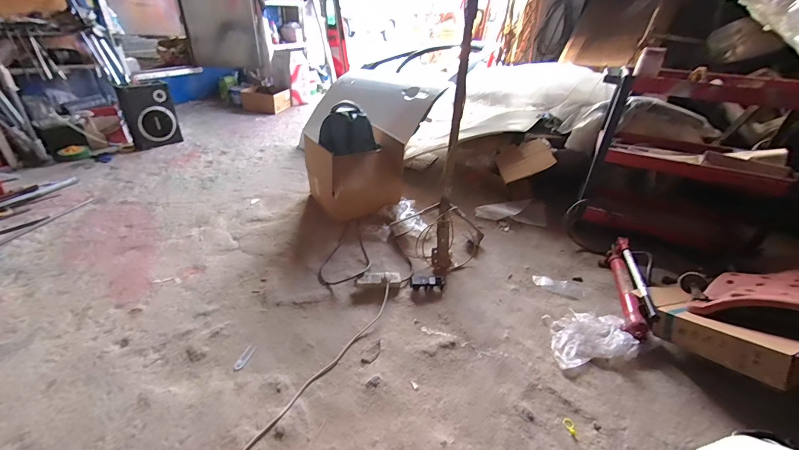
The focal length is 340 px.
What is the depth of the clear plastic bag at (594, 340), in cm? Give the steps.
Edge pixels: (553, 355), (640, 341)
Real size: about 29.3 cm
Apparent size = sqrt((640 - 553)^2 + (355 - 341)^2) = 88 px
Distance = focal length * real size / apparent size = 340 * 29.3 / 88 = 113.2 cm
